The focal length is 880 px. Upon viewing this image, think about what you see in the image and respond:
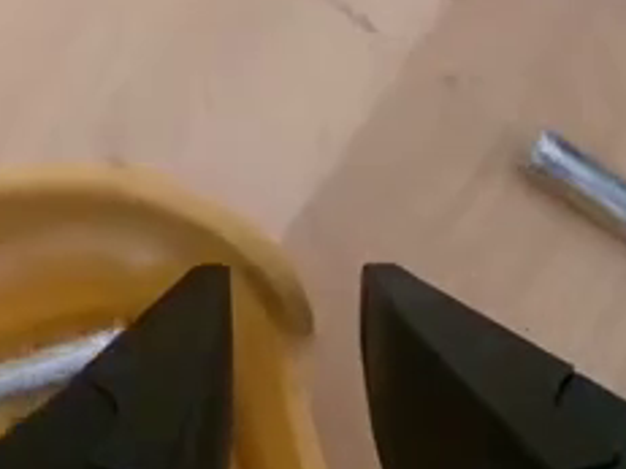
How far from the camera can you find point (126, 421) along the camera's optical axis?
0.218ft

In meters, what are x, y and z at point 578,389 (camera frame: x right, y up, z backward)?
(0.022, -0.013, -0.076)

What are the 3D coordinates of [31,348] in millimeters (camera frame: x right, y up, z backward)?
(-57, -23, -175)

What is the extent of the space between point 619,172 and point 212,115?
3.51 inches

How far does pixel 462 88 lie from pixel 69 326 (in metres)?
0.098

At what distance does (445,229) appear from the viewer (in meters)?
0.192

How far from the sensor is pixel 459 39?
0.196 meters

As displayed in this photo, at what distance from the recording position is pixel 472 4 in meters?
0.197

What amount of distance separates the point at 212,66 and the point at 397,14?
0.043 meters

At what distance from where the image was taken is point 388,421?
100mm

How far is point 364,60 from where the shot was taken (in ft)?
0.637

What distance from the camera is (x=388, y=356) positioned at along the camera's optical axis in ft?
0.324

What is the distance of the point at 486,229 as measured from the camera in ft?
0.633

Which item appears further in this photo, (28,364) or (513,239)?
(513,239)

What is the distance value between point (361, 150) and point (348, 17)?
0.030 m

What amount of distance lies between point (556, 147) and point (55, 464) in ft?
0.498

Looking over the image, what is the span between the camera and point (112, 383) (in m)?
0.073

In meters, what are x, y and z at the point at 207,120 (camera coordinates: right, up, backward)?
(-0.023, 0.025, -0.190)
